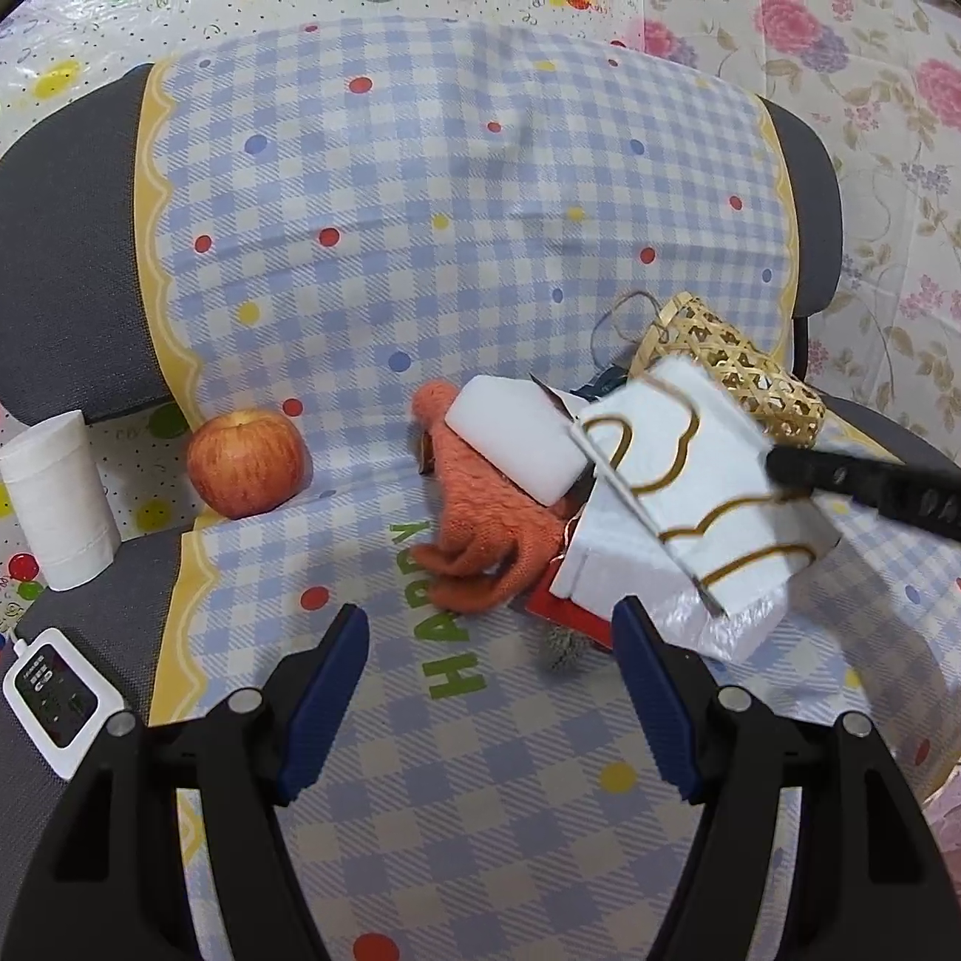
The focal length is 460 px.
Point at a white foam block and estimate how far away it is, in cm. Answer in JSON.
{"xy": [504, 418], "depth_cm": 21.5}
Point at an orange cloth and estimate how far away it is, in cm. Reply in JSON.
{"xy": [491, 525], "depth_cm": 18.8}
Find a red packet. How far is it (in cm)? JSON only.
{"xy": [562, 612], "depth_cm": 16.9}
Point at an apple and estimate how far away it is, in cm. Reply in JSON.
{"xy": [245, 458], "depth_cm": 24.8}
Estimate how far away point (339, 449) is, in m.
0.329
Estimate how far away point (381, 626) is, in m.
0.200
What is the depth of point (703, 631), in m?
0.161
